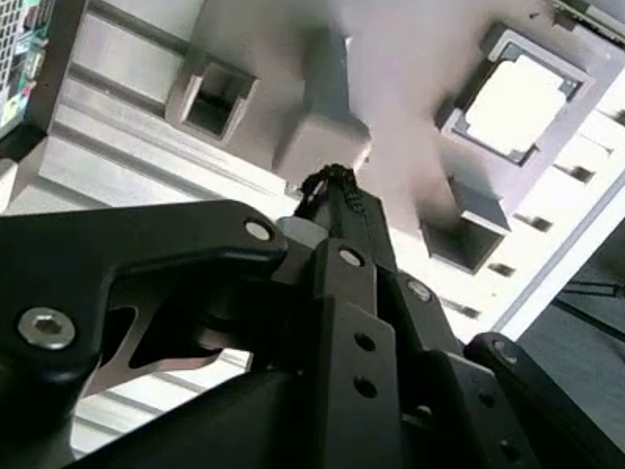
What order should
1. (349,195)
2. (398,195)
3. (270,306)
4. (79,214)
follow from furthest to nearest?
(398,195) > (349,195) > (270,306) > (79,214)

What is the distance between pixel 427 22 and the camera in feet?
1.097

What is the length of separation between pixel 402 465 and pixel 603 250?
1.452 metres

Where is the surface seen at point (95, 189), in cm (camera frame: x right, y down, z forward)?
(-13.9, -2.9, 39.4)

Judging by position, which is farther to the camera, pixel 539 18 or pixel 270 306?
pixel 539 18

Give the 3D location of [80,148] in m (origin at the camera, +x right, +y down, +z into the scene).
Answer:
(-0.142, -0.053, 0.381)

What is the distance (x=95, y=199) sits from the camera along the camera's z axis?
39.8 centimetres

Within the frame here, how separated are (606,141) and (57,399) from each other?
371mm

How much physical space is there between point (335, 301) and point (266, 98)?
10.72 inches

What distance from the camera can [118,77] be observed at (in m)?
0.358

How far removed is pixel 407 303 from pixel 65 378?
0.235 ft

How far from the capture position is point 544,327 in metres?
1.468

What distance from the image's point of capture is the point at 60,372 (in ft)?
0.231

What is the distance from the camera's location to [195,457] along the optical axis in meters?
0.070

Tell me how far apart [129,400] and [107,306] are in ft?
1.424

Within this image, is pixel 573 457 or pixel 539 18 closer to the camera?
pixel 573 457

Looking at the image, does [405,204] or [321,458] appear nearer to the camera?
[321,458]

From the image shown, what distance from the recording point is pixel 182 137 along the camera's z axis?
37.6 cm

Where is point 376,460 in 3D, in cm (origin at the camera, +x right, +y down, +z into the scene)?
(0.8, 2.7, 7.3)

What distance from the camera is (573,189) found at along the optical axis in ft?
1.276

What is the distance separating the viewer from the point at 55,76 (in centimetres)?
33.9

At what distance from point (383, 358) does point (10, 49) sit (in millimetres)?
270

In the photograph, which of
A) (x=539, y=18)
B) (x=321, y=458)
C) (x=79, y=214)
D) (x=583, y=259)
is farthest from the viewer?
(x=583, y=259)
